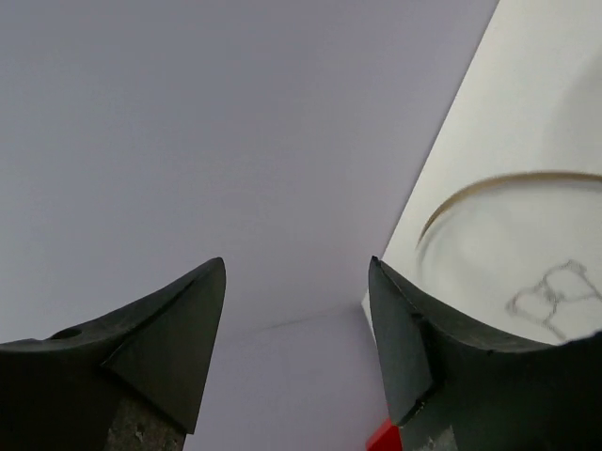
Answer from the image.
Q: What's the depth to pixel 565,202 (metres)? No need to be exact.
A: 0.27 m
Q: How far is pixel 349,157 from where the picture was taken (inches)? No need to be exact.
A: 16 in
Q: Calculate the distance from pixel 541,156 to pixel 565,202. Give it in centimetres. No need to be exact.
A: 4 cm
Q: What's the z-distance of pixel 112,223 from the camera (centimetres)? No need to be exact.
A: 40 cm
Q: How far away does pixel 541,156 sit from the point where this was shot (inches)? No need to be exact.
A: 11 in
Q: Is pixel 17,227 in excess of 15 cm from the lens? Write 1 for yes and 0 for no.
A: 1
